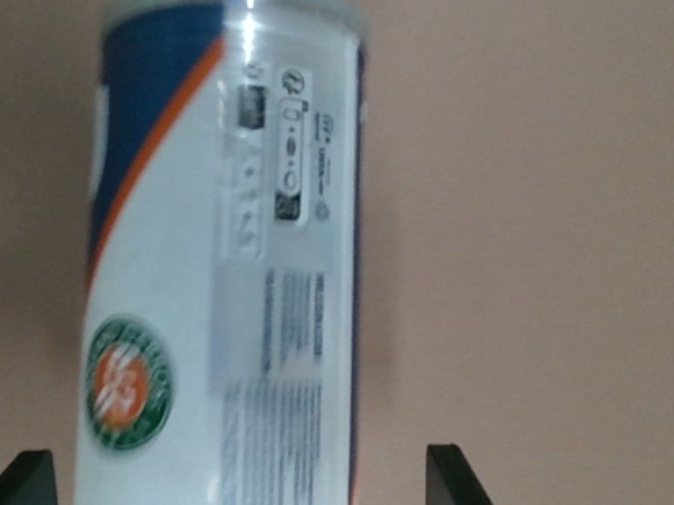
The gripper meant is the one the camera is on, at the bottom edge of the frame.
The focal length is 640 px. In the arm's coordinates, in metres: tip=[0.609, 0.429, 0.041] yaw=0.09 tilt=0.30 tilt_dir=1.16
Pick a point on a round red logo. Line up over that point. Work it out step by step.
Round red logo: pixel (128, 383)
Where the gripper would land: (243, 487)
Offset right in the image: about -0.026 m
Offset up in the image: about 0.029 m
Image right, in the arm's axes = (cos(yaw), sin(yaw)) = (cos(0.09), sin(0.09)) = (0.996, 0.090)
Image up, in the arm's axes = (-sin(yaw), cos(yaw)) = (-0.090, 0.996)
Move = offset right * image right + offset up * image up = -0.026 * (0.996, 0.090) + 0.029 * (-0.090, 0.996) = (-0.029, 0.027) m
New position = tip + move = (0.609, 0.429) + (-0.029, 0.027) = (0.580, 0.456) m
Length of the move = sqrt((-0.029)^2 + 0.027^2) = 0.040 m
Lined up before the move (within 0.02 m)? 0.040 >= 0.02, so no
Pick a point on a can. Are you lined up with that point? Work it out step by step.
Can: pixel (223, 306)
Where the gripper would land: (243, 487)
Offset right in the image: about -0.008 m
Offset up in the image: about 0.045 m
Image right, in the arm's axes = (cos(yaw), sin(yaw)) = (cos(0.09), sin(0.09)) = (0.996, 0.090)
Image up, in the arm's axes = (-sin(yaw), cos(yaw)) = (-0.090, 0.996)
Move = offset right * image right + offset up * image up = -0.008 * (0.996, 0.090) + 0.045 * (-0.090, 0.996) = (-0.012, 0.044) m
New position = tip + move = (0.609, 0.429) + (-0.012, 0.044) = (0.597, 0.473) m
Length of the move = sqrt((-0.012)^2 + 0.044^2) = 0.046 m
Lined up (within 0.02 m)? 0.046 >= 0.02, so no
